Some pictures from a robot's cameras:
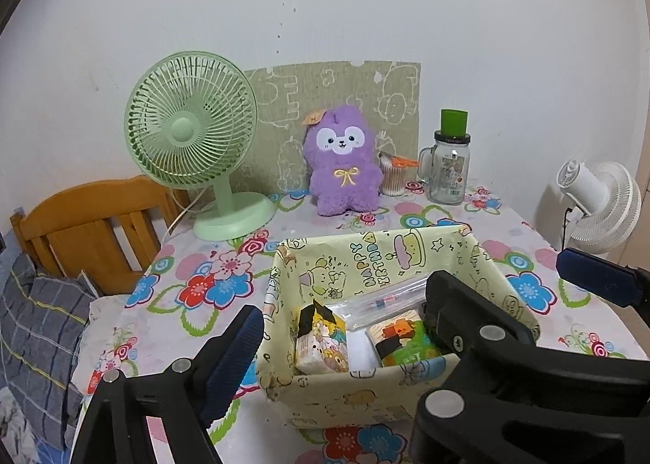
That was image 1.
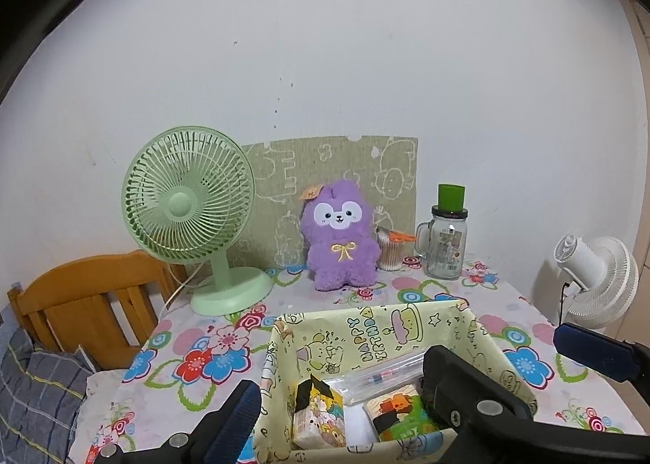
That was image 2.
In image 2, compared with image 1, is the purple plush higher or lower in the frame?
lower
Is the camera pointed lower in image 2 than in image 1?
no
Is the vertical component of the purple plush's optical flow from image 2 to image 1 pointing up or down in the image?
up
